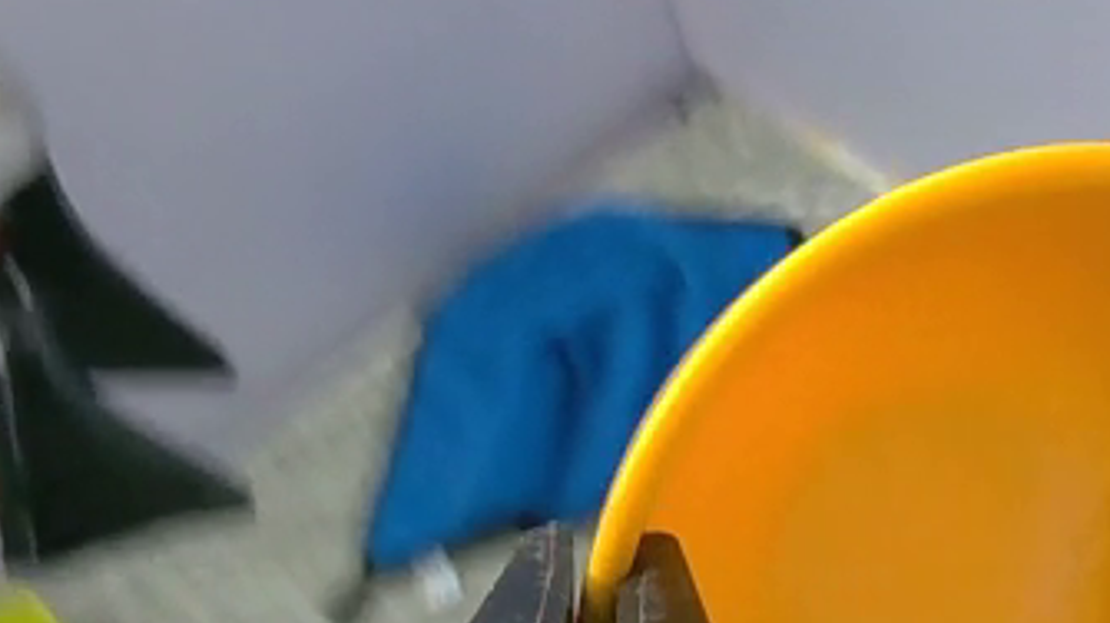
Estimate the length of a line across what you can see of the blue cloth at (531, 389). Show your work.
Actual size ≈ 27.1 cm
Edge pixels: (401, 564), (662, 213)
Apparent size = √((662 - 401)² + (564 - 213)²) = 437 px
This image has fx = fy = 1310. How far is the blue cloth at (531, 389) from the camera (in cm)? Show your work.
Depth = focal length · actual size / apparent size = 1310 · 27.1 / 437 = 81.2 cm
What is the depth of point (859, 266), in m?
0.143
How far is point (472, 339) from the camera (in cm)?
84.3
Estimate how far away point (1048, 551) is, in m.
0.176
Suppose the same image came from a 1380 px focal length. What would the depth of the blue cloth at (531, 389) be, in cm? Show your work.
Depth = focal length · actual size / apparent size = 1380 · 27.1 / 437 = 85.6 cm
